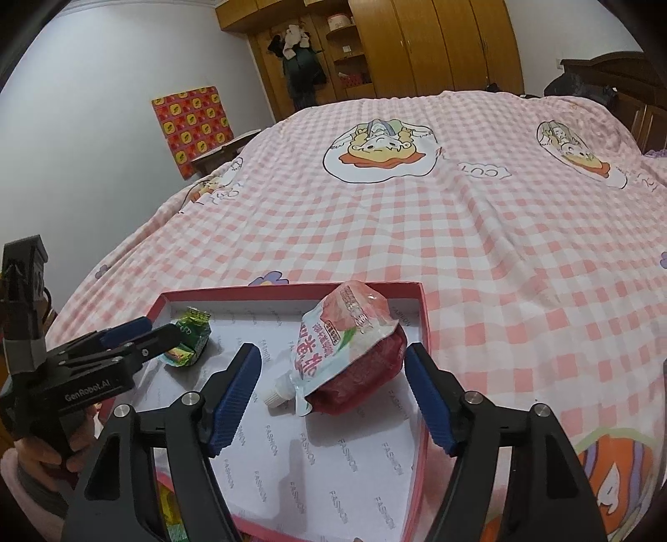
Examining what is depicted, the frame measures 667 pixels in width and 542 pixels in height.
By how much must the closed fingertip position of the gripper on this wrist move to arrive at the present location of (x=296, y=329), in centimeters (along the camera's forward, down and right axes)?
(7.6, 0.4, -3.2)

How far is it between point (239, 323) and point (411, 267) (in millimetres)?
168

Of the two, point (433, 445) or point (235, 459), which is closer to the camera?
point (433, 445)

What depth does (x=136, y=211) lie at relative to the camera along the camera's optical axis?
1.342 m

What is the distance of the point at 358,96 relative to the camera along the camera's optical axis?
228.5 centimetres

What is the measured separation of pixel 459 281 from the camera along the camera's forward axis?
200 mm

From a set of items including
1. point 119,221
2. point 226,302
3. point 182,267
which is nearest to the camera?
point 226,302

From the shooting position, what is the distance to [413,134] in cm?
53.1

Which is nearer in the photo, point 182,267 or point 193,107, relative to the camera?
point 182,267

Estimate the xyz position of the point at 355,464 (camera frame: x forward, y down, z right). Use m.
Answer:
(0.122, 0.108, 0.013)

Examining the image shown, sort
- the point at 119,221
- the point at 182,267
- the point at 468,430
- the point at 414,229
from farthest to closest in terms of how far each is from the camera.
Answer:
the point at 119,221 → the point at 182,267 → the point at 414,229 → the point at 468,430

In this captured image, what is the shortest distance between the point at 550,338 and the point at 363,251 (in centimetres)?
19.8

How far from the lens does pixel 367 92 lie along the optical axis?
7.239 ft

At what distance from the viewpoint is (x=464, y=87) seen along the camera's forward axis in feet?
5.738

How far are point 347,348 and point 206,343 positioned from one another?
0.159 metres

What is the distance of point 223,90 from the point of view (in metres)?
1.967

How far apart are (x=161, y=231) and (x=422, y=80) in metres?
2.612

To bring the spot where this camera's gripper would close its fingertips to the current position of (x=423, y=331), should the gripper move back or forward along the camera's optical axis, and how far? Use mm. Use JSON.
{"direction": "forward", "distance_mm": 23}

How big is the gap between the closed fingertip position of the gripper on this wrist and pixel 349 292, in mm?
35

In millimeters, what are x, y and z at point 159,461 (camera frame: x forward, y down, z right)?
(136, 152, -146)

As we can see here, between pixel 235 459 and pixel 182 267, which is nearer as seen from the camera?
pixel 235 459

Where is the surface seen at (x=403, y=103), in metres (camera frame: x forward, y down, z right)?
(0.640, -0.552, 0.215)

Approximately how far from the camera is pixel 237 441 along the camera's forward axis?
0.482 feet

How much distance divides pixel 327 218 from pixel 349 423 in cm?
27.5

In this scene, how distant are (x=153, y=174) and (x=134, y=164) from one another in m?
0.190

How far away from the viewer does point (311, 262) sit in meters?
0.283

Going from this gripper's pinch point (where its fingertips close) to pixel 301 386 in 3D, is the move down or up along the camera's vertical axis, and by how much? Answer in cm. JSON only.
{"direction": "down", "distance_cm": 2.0}
